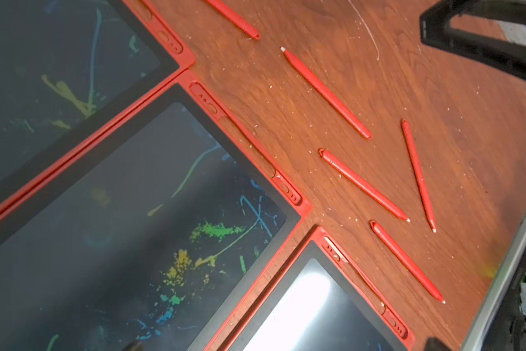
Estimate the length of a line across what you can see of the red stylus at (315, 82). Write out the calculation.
Physical size ≈ 11.5 cm
Edge pixels: (281, 47), (370, 138)
Size in pixels = √((370 − 281)² + (138 − 47)²) = 127 px
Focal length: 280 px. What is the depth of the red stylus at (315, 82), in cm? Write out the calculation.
Depth = focal length × physical size ÷ size in pixels = 280 × 11.5 ÷ 127 = 25.4 cm
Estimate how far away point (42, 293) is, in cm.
16.2
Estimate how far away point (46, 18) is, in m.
0.180
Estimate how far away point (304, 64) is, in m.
0.256
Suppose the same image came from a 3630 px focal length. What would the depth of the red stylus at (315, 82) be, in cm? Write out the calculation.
Depth = focal length × physical size ÷ size in pixels = 3630 × 11.5 ÷ 127 = 328.7 cm
